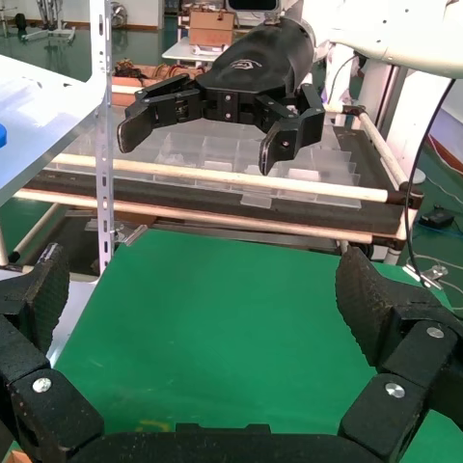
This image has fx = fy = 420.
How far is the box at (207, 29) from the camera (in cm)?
325.0
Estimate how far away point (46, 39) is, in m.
5.204
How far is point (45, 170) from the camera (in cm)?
107.8
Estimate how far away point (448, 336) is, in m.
0.105
